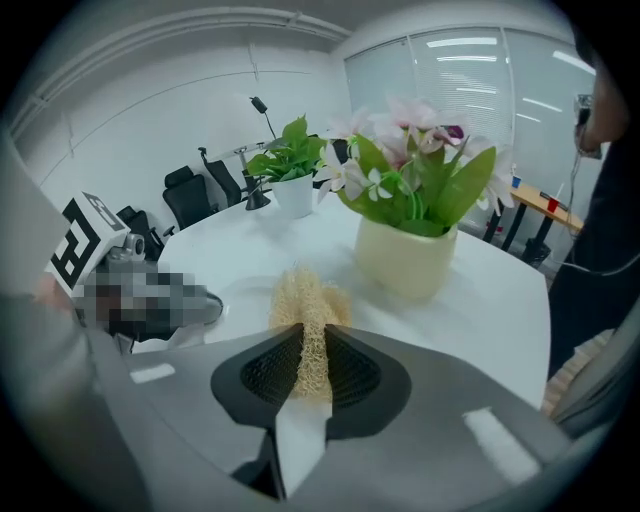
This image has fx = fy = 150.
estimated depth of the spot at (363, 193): 151 mm
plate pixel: not in this picture
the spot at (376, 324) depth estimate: 140 mm
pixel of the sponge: (305, 300)
